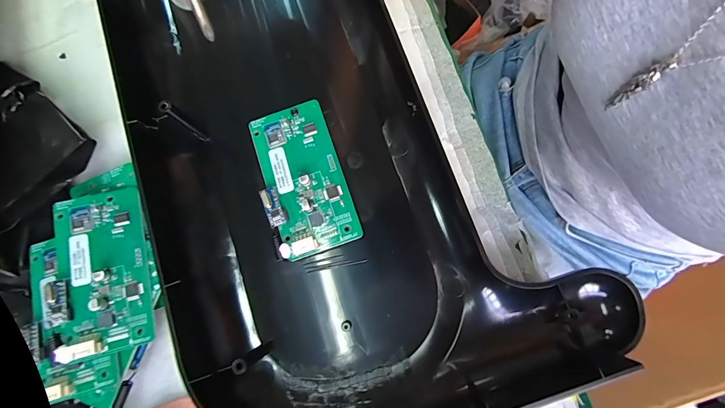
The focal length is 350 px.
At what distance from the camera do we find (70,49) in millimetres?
257

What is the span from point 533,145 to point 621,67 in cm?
17.5

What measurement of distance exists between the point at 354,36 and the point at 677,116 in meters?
0.189

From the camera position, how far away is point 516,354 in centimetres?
18.6

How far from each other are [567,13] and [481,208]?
5.13 inches

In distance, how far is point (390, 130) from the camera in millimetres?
228

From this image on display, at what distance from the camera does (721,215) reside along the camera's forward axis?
181mm

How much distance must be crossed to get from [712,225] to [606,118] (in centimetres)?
8.0

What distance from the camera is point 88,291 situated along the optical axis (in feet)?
0.656

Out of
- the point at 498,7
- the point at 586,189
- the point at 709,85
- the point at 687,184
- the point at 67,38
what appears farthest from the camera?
the point at 498,7

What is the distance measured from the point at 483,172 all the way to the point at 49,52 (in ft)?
1.058

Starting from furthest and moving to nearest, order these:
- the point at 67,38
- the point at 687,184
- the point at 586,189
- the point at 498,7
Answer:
the point at 498,7 → the point at 586,189 → the point at 67,38 → the point at 687,184

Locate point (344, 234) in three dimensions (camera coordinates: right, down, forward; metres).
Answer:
(-0.011, 0.018, 0.209)

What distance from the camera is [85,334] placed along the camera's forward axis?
19.4 cm

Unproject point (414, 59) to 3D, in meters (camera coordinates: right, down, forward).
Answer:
(0.036, -0.100, 0.244)

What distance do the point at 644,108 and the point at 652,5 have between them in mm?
51

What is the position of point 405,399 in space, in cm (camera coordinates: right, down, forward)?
(2.2, 10.1, 18.3)

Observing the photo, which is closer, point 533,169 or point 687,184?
point 687,184

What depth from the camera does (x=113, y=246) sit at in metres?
0.209

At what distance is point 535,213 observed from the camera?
403mm

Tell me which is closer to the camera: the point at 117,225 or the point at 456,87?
the point at 117,225

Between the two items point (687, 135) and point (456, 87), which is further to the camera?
point (456, 87)

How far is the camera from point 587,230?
1.215 feet
